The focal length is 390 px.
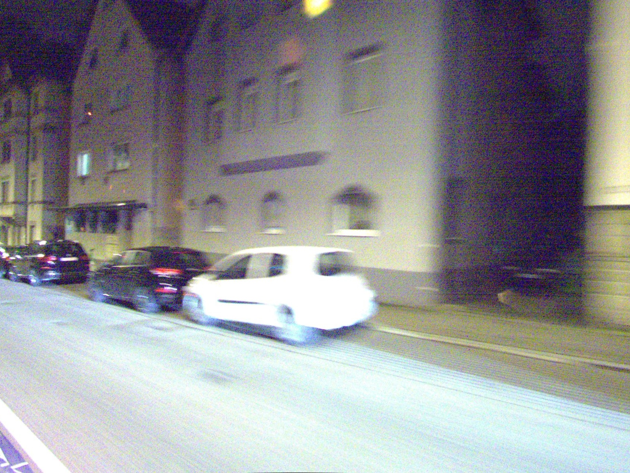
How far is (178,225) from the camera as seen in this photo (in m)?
18.0

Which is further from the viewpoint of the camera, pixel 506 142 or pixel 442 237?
pixel 506 142

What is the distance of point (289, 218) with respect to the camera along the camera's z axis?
1117cm

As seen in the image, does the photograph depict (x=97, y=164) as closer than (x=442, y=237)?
No

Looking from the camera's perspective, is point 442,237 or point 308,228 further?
point 308,228

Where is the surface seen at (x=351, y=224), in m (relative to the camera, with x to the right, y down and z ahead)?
(0.97, -0.31, 10.52)

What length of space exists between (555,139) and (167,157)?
20.6 metres

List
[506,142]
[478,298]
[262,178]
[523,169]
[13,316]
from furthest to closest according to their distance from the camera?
[523,169], [506,142], [262,178], [478,298], [13,316]

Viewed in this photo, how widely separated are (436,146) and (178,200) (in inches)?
502

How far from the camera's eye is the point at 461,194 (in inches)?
409

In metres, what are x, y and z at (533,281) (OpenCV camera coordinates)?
(6.47, 1.29, 11.94)

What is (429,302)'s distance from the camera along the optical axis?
346 inches

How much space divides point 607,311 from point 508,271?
586cm

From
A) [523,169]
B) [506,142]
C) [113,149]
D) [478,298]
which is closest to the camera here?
[478,298]

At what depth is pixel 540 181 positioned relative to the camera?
17824 mm

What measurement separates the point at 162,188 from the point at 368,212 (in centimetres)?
1093

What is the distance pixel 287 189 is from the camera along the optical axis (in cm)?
1122

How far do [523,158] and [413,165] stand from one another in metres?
9.01

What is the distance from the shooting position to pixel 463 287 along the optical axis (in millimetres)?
10583

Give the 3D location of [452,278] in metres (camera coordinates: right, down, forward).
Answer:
(3.41, 1.00, 9.91)

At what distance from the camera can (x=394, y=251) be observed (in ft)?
29.8

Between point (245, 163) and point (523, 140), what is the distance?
1090cm

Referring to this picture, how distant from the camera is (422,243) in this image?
28.5 feet
